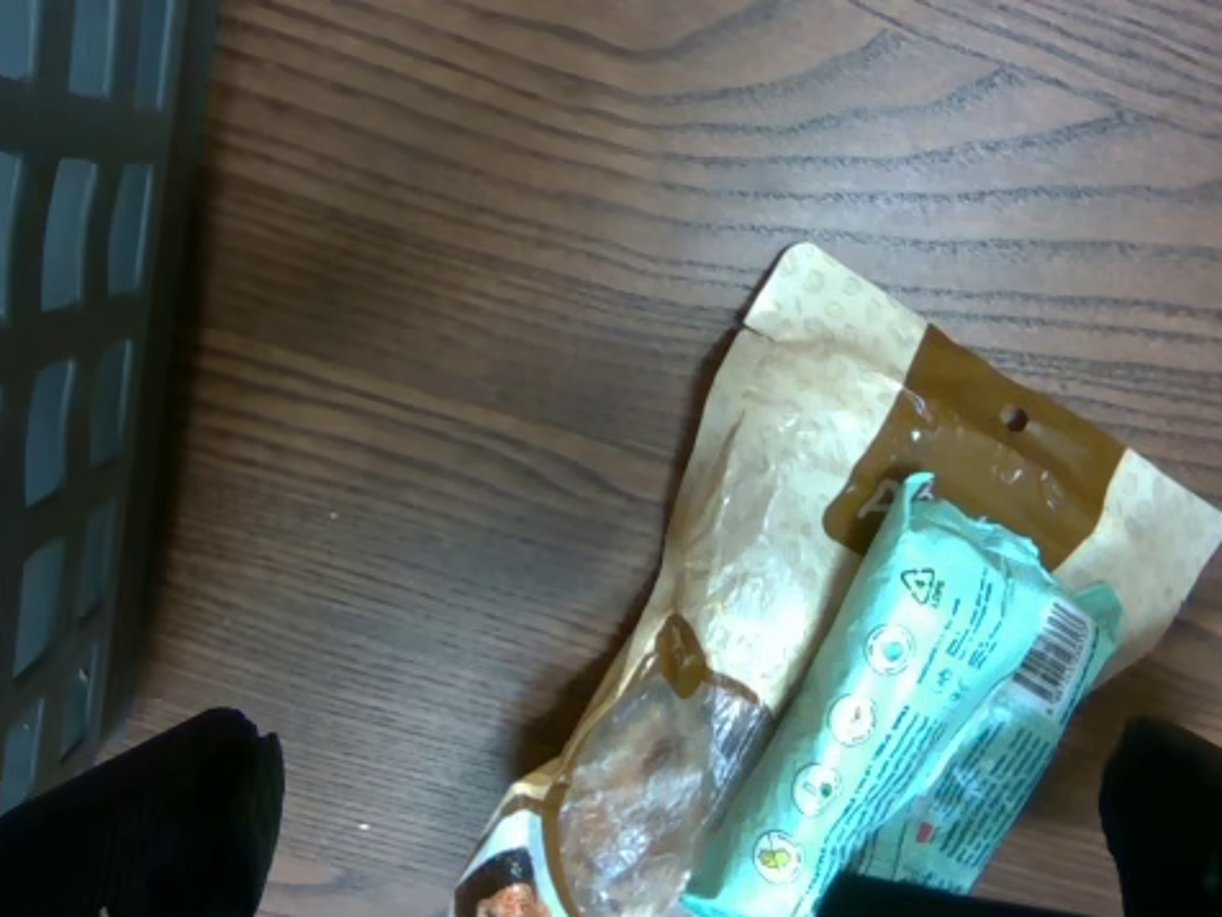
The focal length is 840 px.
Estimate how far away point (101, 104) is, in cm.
14.2
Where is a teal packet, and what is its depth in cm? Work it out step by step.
Location: (963, 653)
Endpoints: (798, 688), (1017, 808)
Span in the image = √((1017 − 798)² + (808 − 688)²) = 250 px
True span ≈ 6.5 cm
Depth = focal length × true span ÷ span in the image = 840 × 6.5 ÷ 250 = 21.8 cm
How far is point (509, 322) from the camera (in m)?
0.22
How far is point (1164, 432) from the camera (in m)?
0.23
